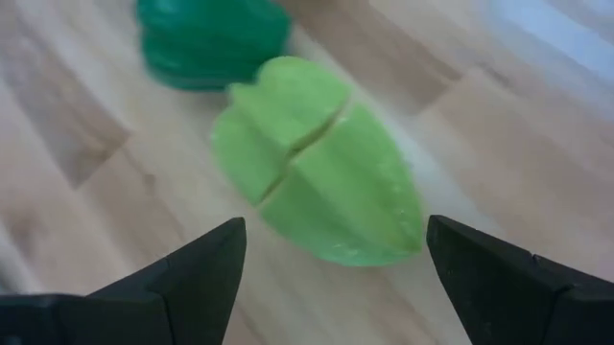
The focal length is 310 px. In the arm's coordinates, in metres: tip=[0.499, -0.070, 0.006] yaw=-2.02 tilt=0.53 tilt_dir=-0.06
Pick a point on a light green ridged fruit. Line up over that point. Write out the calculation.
Light green ridged fruit: at (312, 163)
Spot straight below the gripper: (338, 226)
Gap right in the picture ≈ -0.003 m
Gap up in the picture ≈ 0.018 m
Picture right, in the arm's axes = (cos(yaw), sin(yaw)) = (cos(-2.02), sin(-2.02)) = (-0.434, -0.901)
Picture up, in the arm's axes = (-sin(yaw), cos(yaw)) = (0.901, -0.434)
Move = gap right * picture right + gap up * picture up = -0.003 * (-0.434, -0.901) + 0.018 * (0.901, -0.434) = (0.018, -0.005) m
New position = tip + move = (0.499, -0.070) + (0.018, -0.005) = (0.517, -0.075) m
Distance to move = sqrt(0.018^2 + (-0.005)^2) = 0.019 m
Lined up before the move (within 0.02 m)? 0.019 < 0.02, so yes
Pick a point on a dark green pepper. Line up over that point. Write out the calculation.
Dark green pepper: at (209, 38)
Spot straight below the gripper: (338, 226)
Gap right in the picture ≈ -0.043 m
Gap up in the picture ≈ 0.067 m
Picture right, in the arm's axes = (cos(yaw), sin(yaw)) = (cos(-2.02), sin(-2.02)) = (-0.434, -0.901)
Picture up, in the arm's axes = (-sin(yaw), cos(yaw)) = (0.901, -0.434)
Move = gap right * picture right + gap up * picture up = -0.043 * (-0.434, -0.901) + 0.067 * (0.901, -0.434) = (0.079, 0.010) m
New position = tip + move = (0.499, -0.070) + (0.079, 0.010) = (0.578, -0.060) m
Distance to move = sqrt(0.079^2 + 0.010^2) = 0.080 m
Lined up before the move (within 0.02 m)? 0.080 >= 0.02, so no
